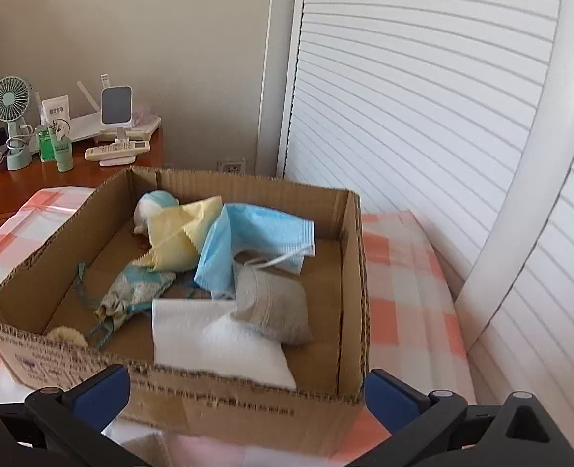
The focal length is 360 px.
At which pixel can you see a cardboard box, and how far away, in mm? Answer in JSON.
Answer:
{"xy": [242, 405], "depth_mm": 175}

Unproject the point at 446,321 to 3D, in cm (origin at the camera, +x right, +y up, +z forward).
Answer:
(16.2, -8.2, 33.5)

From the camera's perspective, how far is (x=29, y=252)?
0.346 metres

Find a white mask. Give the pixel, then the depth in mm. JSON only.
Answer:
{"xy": [212, 341], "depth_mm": 249}

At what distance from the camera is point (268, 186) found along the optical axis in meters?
0.378

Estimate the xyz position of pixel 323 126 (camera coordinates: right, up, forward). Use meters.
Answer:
(0.081, 0.235, 0.775)

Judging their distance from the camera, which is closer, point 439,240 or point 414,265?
point 414,265

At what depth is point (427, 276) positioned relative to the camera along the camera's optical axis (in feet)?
1.273

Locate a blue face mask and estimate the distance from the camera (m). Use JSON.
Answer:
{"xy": [246, 243], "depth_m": 0.337}

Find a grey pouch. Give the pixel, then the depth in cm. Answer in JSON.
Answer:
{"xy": [276, 307], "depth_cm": 26.0}

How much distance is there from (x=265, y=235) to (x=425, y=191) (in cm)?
26.2

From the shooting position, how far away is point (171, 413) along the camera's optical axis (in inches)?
7.50

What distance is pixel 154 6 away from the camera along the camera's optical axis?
2.432 ft

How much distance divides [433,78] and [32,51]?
2.943 ft

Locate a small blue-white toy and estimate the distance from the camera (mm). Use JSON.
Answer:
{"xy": [156, 203], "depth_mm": 345}

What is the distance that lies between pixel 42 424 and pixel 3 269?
14.31 inches

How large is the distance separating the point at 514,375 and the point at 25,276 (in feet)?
1.438

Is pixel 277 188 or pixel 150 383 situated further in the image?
pixel 277 188

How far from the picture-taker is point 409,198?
1.686ft

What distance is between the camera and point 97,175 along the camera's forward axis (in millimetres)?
627

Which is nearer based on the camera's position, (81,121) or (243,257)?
(243,257)

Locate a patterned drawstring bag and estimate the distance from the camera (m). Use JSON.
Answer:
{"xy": [133, 292], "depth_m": 0.267}

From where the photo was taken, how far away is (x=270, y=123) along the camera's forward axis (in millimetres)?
1007
